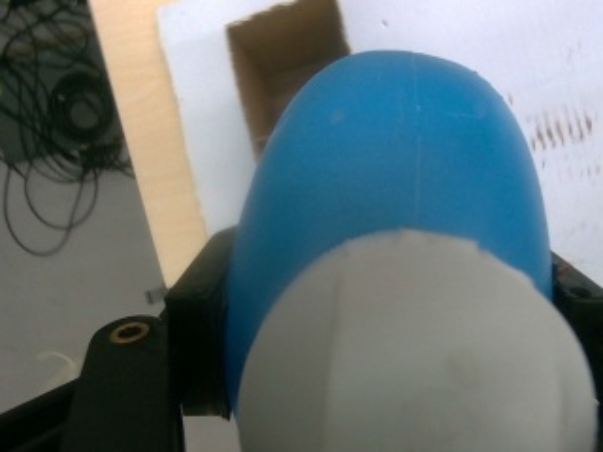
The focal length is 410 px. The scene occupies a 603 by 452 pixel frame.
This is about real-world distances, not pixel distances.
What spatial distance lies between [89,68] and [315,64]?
100.6cm

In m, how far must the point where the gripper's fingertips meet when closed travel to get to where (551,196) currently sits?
0.464

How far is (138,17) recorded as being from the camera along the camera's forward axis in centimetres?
54.5

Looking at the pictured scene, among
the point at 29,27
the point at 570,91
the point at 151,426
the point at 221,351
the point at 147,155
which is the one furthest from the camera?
the point at 29,27

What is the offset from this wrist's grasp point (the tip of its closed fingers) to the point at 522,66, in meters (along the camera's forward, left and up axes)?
(0.353, -0.246, 0.197)

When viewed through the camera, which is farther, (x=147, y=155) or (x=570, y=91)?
(x=147, y=155)

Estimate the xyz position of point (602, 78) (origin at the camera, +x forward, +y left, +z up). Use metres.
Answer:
(0.453, -0.353, 0.174)

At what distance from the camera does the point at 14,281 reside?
4.462ft

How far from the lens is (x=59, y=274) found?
4.370 ft

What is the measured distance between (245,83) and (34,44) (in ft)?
3.936

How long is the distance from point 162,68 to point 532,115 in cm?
47.0

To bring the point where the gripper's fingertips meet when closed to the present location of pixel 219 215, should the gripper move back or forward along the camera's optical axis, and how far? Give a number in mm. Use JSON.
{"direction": "forward", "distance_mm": 436}

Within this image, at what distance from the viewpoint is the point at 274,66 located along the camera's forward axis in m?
0.473

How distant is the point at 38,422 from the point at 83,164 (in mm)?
1357

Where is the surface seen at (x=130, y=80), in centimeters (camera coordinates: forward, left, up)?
(55.8, 22.5, 19.4)

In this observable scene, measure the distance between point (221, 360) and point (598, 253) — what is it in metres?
0.540

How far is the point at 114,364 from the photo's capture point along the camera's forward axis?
0.239ft

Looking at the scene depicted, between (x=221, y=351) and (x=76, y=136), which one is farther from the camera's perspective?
(x=76, y=136)

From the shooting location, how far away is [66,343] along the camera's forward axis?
1.353 m

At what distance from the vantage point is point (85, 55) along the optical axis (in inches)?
48.05

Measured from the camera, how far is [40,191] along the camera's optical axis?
1306 millimetres

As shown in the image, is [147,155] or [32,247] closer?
[147,155]

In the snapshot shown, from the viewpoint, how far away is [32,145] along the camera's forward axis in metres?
1.280

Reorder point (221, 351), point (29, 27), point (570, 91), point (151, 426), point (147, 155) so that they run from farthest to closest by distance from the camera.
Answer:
point (29, 27) → point (147, 155) → point (570, 91) → point (221, 351) → point (151, 426)

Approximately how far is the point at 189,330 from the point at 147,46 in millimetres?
556

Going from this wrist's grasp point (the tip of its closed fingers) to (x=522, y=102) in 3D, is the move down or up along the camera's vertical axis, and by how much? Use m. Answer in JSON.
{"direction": "up", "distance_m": 0.155}

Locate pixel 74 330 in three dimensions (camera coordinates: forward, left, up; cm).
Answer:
(134.4, 71.8, -33.3)
